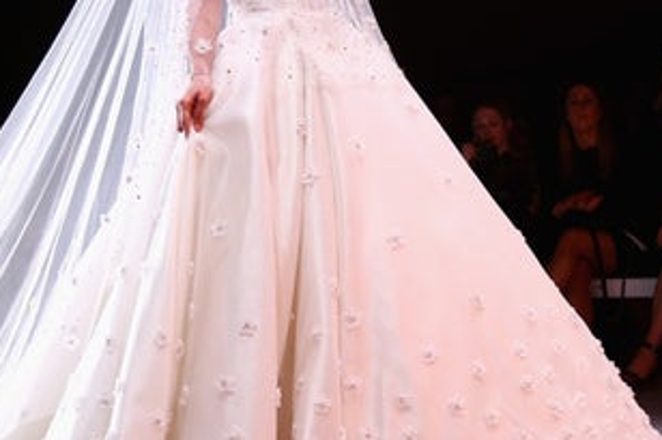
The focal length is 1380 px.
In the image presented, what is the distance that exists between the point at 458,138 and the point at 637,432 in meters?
3.51

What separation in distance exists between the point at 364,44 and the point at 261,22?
20 cm

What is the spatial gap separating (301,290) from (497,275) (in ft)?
1.11

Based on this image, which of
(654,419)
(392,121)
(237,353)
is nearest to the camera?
(237,353)

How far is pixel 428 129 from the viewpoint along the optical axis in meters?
2.33

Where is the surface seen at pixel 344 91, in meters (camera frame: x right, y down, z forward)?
(0.02, -0.21, 2.24)

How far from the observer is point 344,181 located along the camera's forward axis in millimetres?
2159

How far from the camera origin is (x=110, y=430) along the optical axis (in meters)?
1.86

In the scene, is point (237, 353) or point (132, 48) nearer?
point (237, 353)

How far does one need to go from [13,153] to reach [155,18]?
1.45 feet

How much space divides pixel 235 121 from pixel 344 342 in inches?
14.7

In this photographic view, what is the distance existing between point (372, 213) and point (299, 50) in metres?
0.31

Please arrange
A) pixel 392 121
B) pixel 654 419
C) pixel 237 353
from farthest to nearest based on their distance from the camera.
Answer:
pixel 654 419, pixel 392 121, pixel 237 353

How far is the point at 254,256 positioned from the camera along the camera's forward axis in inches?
78.0

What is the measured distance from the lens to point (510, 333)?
7.12ft

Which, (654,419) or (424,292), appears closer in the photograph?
(424,292)

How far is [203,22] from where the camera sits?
2.20m

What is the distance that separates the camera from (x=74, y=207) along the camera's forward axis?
249 centimetres

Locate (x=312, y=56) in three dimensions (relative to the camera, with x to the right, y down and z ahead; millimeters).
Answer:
(-30, -266, 2258)

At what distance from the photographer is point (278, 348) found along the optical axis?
1.98 metres

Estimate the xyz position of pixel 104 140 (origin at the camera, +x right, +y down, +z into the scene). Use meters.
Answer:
(-0.41, -0.14, 2.45)

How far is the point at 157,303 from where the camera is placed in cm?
192
